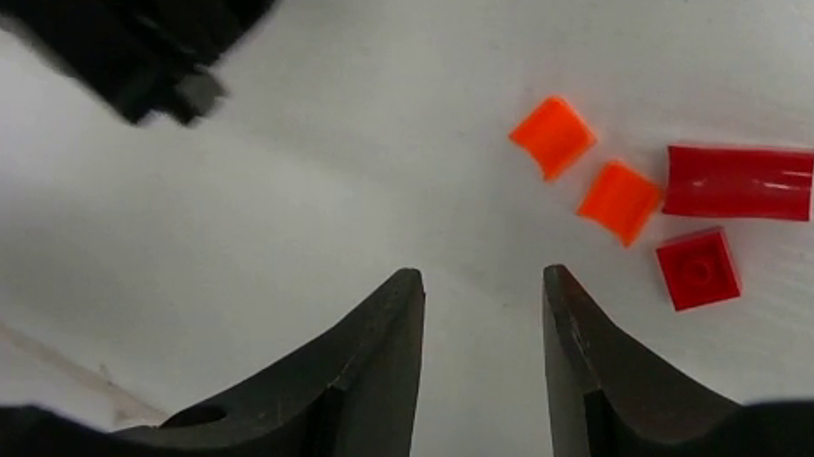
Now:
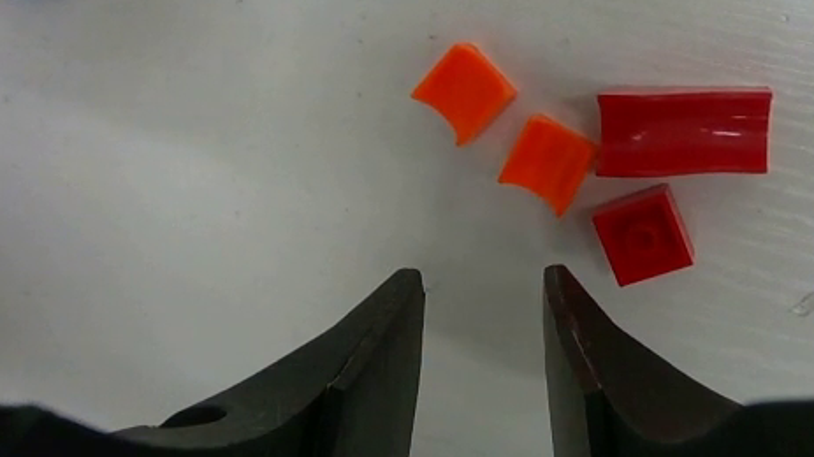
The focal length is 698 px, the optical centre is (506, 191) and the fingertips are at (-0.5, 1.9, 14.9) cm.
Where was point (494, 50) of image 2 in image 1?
[581, 103]
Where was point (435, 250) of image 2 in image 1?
[515, 271]
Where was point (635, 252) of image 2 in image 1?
[691, 282]
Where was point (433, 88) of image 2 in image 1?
[526, 132]
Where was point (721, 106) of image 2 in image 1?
[772, 162]
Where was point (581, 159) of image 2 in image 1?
[648, 200]
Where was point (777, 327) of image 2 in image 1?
[813, 360]
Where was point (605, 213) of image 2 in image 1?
[667, 247]
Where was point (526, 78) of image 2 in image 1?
[606, 129]
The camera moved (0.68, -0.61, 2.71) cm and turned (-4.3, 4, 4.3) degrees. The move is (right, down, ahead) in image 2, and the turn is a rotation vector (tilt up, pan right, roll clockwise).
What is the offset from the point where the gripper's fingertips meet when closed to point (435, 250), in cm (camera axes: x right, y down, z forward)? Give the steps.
Match in image 1: (515, 271)
Lens distortion: small
With the camera's turn undone = (515, 271) rotated by (4.3, -4, -4.3) degrees = (470, 219)
Parallax in x = 470 − 435 = 35 px
Pixels from centre = 470 − 506 = -36 px
Depth = (focal length × move right − pixels from centre × move ahead) ÷ parallax = (698 × 0.68 − (-36) × 2.71) ÷ 35 = (474.64 − (-97.56)) ÷ 35 = 572.2 ÷ 35 = 16.3 cm
Right of the camera = (x − centre x) × depth ÷ focal length = (435 − 506) × 16.3 ÷ 698 = -1.7 cm
Down from the camera = (y − centre y) × depth ÷ focal length = (250 − 191) × 16.3 ÷ 698 = 1.4 cm
Offset = (right, down, depth) − fingertips = (-1.7, 1.4, 16.3) − (-0.5, 1.9, 14.9) = (-1.2, -0.5, 1.4) cm
Between the fingers? maybe
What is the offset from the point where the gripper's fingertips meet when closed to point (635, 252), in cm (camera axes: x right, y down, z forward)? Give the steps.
Match in image 1: (691, 282)
Lens distortion: small
With the camera's turn undone = (691, 282) rotated by (4.3, -4, -4.3) degrees = (643, 216)
Parallax in y = 216 − 252 = -36 px
Pixels from centre = 216 − 191 = 25 px
Depth = (focal length × move down − pixels from centre × move ahead) ÷ parallax = (698 × (-0.61) − 25 × 2.71) ÷ (-36) = (-425.78 − 67.75) ÷ (-36) = -493.53 ÷ (-36) = 13.7 cm
Right of the camera = (x − centre x) × depth ÷ focal length = (635 − 506) × 13.7 ÷ 698 = 2.5 cm
Down from the camera = (y − centre y) × depth ÷ focal length = (252 − 191) × 13.7 ÷ 698 = 1.2 cm
Offset = (right, down, depth) − fingertips = (2.5, 1.2, 13.7) − (-0.5, 1.9, 14.9) = (3.0, -0.7, -1.2) cm
Between the fingers? maybe
